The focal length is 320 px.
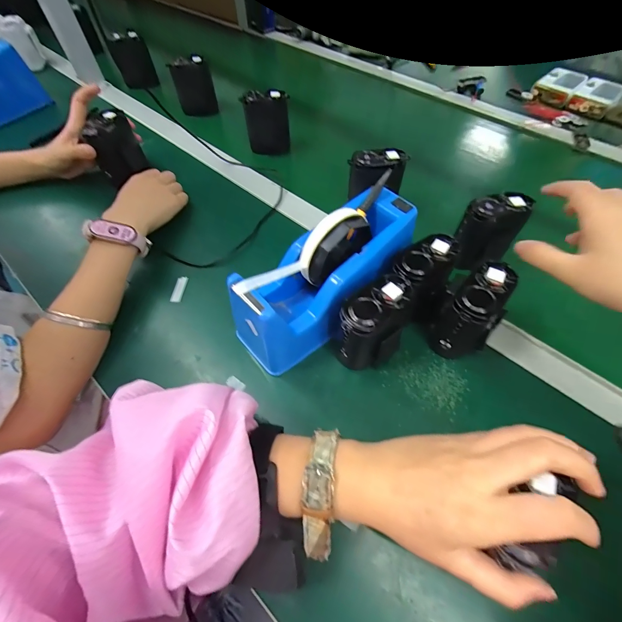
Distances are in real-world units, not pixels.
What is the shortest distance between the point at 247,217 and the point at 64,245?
42.7 cm

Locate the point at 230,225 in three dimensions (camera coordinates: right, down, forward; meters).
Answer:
(-0.110, -0.117, 0.438)

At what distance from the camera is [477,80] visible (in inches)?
25.25

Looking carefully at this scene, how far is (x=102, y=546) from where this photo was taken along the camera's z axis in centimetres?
18.1

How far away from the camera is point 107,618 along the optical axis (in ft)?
0.625

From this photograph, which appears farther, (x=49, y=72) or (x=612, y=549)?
(x=49, y=72)

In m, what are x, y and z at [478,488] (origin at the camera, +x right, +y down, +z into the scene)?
(0.095, 0.100, 0.181)

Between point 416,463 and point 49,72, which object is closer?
point 416,463

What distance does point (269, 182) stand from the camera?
1.560ft

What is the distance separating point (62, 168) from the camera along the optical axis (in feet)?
1.551

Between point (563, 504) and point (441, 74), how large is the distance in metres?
0.868

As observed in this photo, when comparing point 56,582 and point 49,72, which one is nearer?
point 56,582

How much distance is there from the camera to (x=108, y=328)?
333mm

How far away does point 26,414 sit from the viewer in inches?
10.36

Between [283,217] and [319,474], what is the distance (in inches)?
13.65

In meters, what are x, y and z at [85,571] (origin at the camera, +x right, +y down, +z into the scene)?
(-0.125, 0.144, 0.177)

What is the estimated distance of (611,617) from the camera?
0.731ft

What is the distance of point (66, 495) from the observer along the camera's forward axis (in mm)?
184

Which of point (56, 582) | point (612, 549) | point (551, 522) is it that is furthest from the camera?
point (612, 549)

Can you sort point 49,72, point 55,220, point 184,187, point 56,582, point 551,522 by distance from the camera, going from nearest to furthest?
1. point 551,522
2. point 56,582
3. point 184,187
4. point 55,220
5. point 49,72

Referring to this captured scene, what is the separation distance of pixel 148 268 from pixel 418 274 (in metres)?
0.305

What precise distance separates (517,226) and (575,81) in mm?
529
